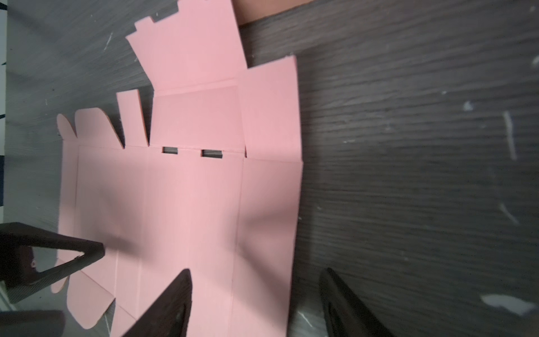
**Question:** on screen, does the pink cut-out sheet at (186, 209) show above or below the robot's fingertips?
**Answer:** above

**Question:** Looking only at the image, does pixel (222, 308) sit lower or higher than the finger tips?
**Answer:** lower

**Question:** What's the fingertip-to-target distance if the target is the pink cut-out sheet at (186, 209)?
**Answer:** 7.0 cm

